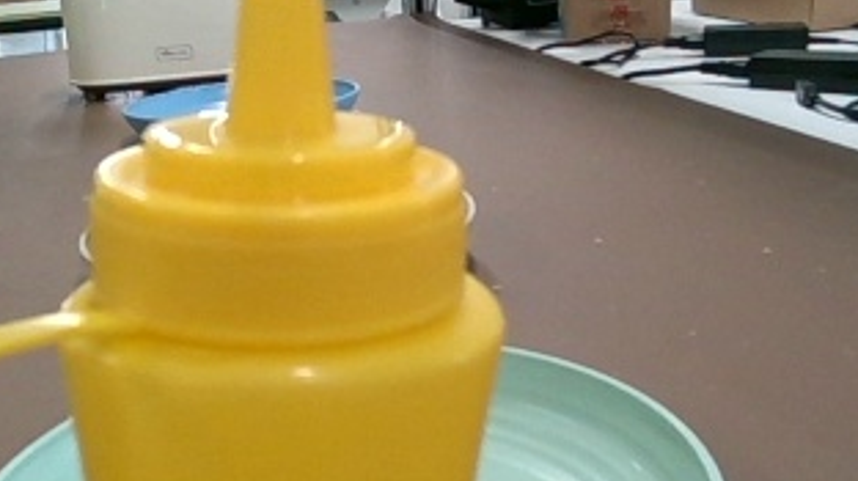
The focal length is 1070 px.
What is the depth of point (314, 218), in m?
0.08
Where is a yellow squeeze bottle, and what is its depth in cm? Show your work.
Pixel: (284, 377)
Edges: (67, 360), (496, 360)
Size in the image = 496 - 67 = 429 px
Physical size ~ 3.6 cm
Depth = focal length * physical size / size in the image = 1070 * 3.6 / 429 = 9.0 cm
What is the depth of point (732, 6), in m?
1.45
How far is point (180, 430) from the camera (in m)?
0.08
